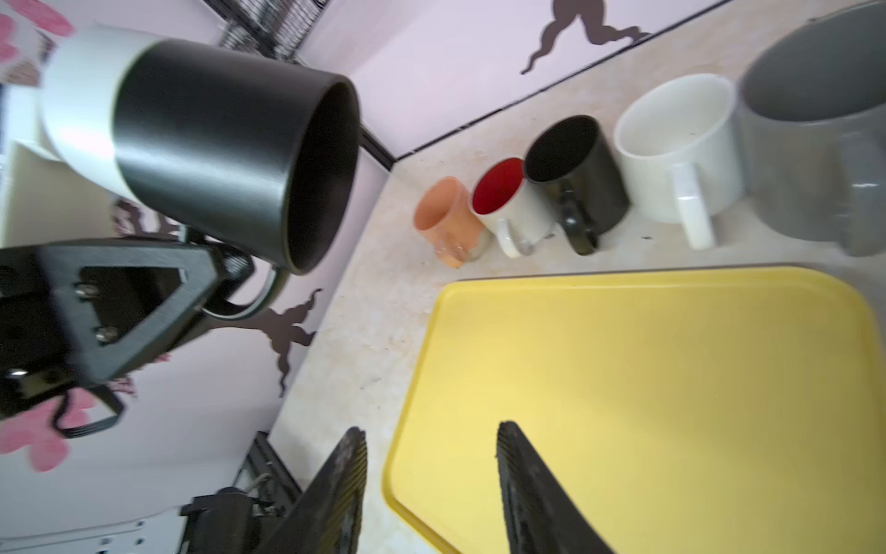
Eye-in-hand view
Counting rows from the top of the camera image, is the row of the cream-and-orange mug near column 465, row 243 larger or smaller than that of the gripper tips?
Smaller
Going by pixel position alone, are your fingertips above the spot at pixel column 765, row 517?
Yes
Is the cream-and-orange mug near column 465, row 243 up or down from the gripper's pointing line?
Down
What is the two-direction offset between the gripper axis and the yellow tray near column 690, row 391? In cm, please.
19.6cm right, 9.5cm down
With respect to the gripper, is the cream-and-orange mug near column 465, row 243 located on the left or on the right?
Right
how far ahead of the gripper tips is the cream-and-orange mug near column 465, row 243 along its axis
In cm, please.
Approx. 32.9cm
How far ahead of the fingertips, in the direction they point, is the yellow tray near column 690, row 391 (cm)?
Approx. 10.2cm
